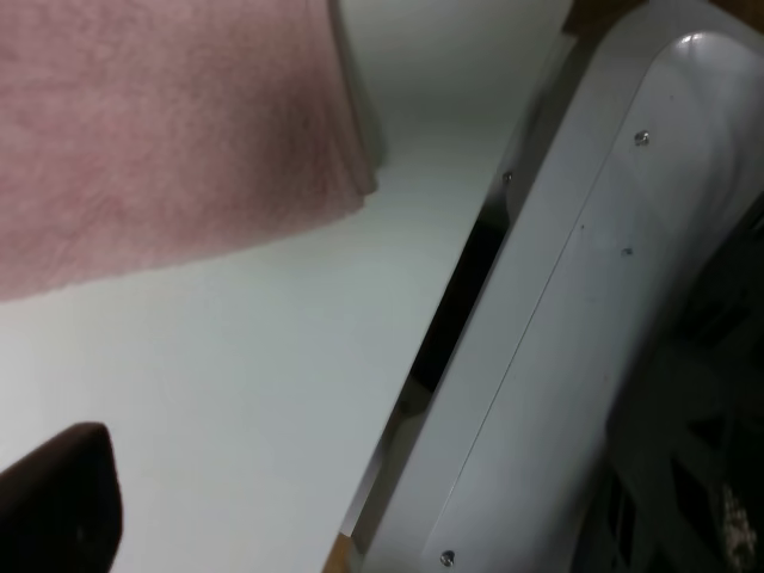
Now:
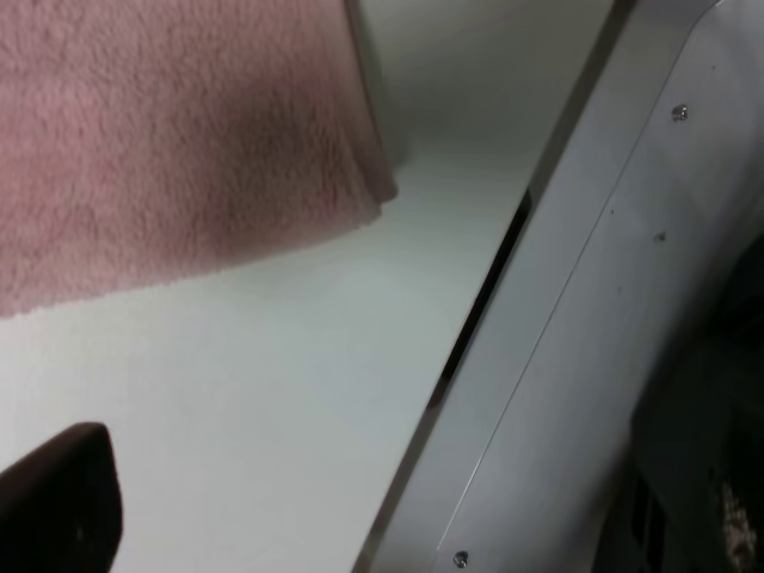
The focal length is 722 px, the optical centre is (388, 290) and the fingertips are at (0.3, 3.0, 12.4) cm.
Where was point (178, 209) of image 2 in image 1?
[192, 200]
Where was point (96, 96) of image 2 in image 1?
[128, 105]
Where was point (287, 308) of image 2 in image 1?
[281, 289]
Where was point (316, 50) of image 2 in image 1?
[310, 69]
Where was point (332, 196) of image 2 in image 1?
[321, 190]
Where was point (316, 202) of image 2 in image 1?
[308, 195]
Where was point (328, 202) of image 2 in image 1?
[318, 195]
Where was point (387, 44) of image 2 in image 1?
[368, 63]
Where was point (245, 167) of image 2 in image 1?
[248, 165]
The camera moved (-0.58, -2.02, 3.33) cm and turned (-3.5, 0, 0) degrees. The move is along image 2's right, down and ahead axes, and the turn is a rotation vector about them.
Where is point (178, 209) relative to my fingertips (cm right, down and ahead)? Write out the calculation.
In image 1: (192, 200)
Lens distortion: small
Without the rotation = (192, 200) rotated by (3.5, 0, 0) degrees = (190, 155)
Parallax in y = 155 − 209 = -54 px
Pixels from centre = 155 − 290 = -135 px
Depth = (focal length × move down − pixels from centre × move ahead) / parallax = (722 × (-2.02) − (-135) × 3.33) / (-54) = (-1458.44 − (-449.55)) / (-54) = -1008.89 / (-54) = 18.7 cm
Right of the camera = (x − centre x) × depth / focal length = (178 − 388) × 18.7 / 722 = -5.4 cm
Down from the camera = (y − centre y) × depth / focal length = (209 − 290) × 18.7 / 722 = -2.1 cm
From the fingertips = (right, down, depth) − fingertips = (-5.4, -2.1, 18.7) − (0.3, 3.0, 12.4) = (-5.7, -5.1, 6.3) cm
Is that point where the fingertips would close? no
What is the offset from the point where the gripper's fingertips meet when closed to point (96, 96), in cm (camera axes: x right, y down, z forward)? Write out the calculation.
In image 1: (128, 105)
Lens distortion: small
Without the rotation = (128, 105) rotated by (3.5, 0, 0) degrees = (123, 57)
Parallax in y = 57 − 96 = -39 px
Pixels from centre = 57 − 290 = -233 px
Depth = (focal length × move down − pixels from centre × move ahead) / parallax = (722 × (-2.02) − (-233) × 3.33) / (-39) = (-1458.44 − (-775.89)) / (-39) = -682.55 / (-39) = 17.5 cm
Right of the camera = (x − centre x) × depth / focal length = (96 − 388) × 17.5 / 722 = -7.1 cm
Down from the camera = (y − centre y) × depth / focal length = (96 − 290) × 17.5 / 722 = -4.7 cm
From the fingertips = (right, down, depth) − fingertips = (-7.1, -4.7, 17.5) − (0.3, 3.0, 12.4) = (-7.4, -7.7, 5.1) cm
Is that point where the fingertips would close? no
